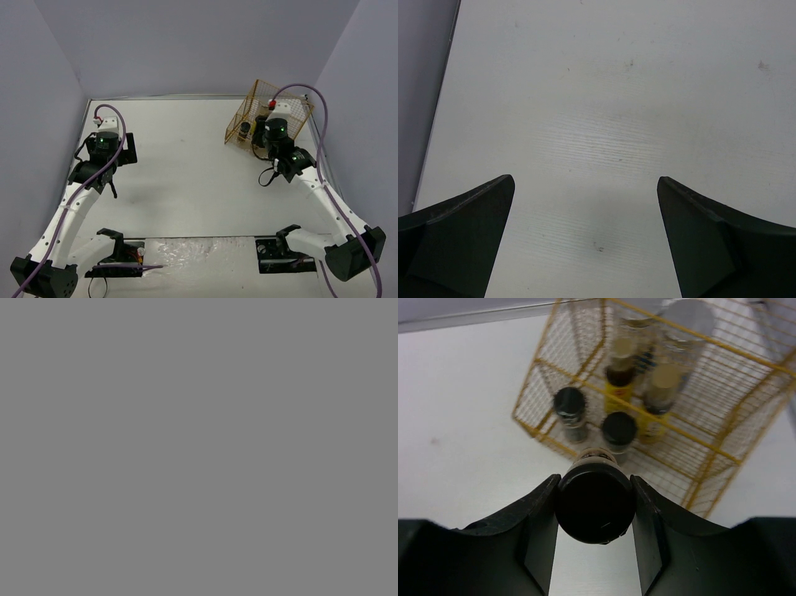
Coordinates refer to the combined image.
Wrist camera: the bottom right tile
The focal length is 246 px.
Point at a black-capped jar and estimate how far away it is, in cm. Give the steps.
Location: (596, 500)
Endpoints: (571, 537), (619, 470)
Span in the image = √((619 - 571)² + (537 - 470)²) = 82 px
Actual span ≈ 4.1 cm
Depth = focal length × actual span / span in the image = 246 × 4.1 / 82 = 12.3 cm
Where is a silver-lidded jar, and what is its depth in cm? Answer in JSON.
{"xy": [687, 319], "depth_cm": 25.3}
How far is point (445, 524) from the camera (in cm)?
39.0
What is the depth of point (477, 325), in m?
0.510
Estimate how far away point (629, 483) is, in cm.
12.2
